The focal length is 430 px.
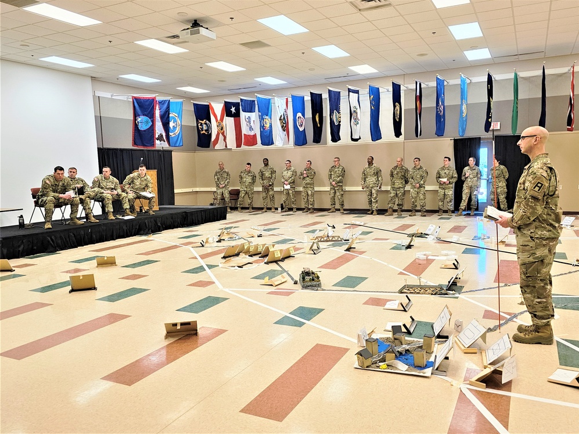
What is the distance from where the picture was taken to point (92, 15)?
823 cm

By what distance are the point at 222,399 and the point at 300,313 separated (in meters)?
1.84

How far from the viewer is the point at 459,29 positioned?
32.2 ft

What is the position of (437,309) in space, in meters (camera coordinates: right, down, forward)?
(1.58, 0.99, 4.63)

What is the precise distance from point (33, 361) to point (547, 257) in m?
4.36

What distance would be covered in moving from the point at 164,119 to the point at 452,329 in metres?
11.5

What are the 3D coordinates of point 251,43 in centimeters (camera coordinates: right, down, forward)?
(-93, -419, 1045)

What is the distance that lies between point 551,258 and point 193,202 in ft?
53.6

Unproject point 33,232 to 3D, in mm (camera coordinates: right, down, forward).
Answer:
(-5256, 321, 8855)

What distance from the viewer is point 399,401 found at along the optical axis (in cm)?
279

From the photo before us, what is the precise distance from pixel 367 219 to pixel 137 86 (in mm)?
9310

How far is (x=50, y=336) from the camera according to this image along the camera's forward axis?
425 cm

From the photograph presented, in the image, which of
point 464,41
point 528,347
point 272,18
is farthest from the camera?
point 464,41

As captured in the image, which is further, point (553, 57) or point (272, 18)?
point (553, 57)

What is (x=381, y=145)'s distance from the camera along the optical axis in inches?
586

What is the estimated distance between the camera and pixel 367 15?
8681 millimetres

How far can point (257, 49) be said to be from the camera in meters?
10.9

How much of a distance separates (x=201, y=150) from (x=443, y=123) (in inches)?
400

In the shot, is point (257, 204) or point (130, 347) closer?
point (130, 347)

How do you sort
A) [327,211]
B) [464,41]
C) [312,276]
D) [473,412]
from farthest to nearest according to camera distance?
[327,211], [464,41], [312,276], [473,412]

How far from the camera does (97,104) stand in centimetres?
1397

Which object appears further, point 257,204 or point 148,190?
point 257,204

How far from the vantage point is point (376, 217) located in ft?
44.8
